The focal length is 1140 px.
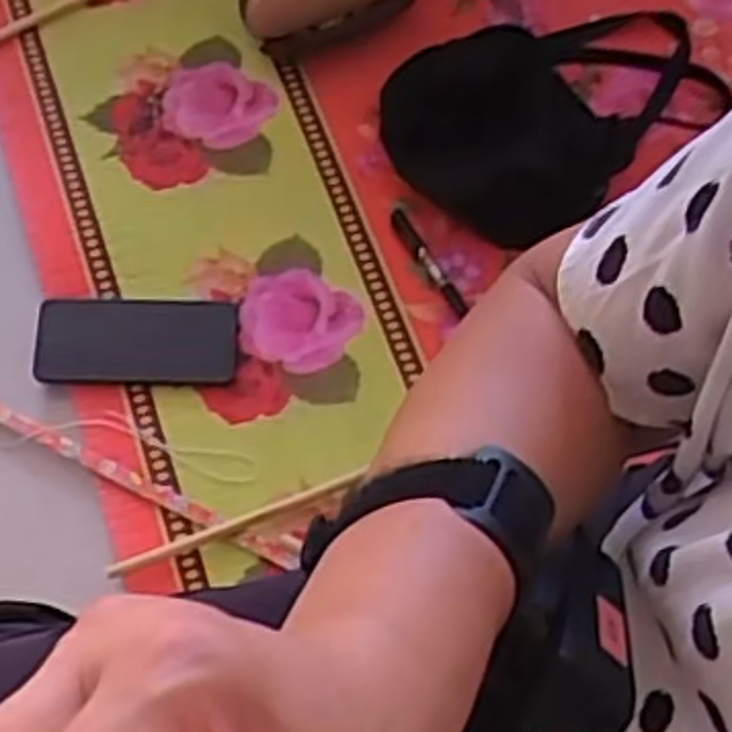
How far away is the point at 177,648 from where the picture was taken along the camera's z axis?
215 millimetres

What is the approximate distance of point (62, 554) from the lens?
879 mm

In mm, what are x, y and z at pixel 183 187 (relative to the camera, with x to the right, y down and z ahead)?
(-161, -157, 1017)

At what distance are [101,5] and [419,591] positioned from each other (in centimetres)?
94.1

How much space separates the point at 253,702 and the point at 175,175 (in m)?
0.850

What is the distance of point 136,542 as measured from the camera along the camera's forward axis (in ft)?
2.869

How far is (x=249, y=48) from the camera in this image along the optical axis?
42.48 inches

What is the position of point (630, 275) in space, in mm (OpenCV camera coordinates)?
(85, -29, 375)

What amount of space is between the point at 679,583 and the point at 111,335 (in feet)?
2.192

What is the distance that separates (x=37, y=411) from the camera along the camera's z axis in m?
0.919

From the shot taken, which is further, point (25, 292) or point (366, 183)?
point (25, 292)

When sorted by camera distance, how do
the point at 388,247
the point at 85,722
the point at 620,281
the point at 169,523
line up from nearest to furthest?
the point at 85,722
the point at 620,281
the point at 169,523
the point at 388,247

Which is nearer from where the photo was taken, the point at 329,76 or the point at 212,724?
the point at 212,724

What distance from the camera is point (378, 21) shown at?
3.600 feet

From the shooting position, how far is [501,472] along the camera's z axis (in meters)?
0.347

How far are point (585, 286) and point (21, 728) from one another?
25.1cm

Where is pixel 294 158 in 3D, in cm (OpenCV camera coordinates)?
(-6.5, -18.5, 103.6)

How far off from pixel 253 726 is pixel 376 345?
0.761m

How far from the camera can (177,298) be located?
38.26 inches

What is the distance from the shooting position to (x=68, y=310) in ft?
3.101

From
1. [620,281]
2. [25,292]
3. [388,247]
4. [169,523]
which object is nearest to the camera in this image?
[620,281]

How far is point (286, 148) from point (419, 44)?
165 mm

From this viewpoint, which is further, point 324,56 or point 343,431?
point 324,56
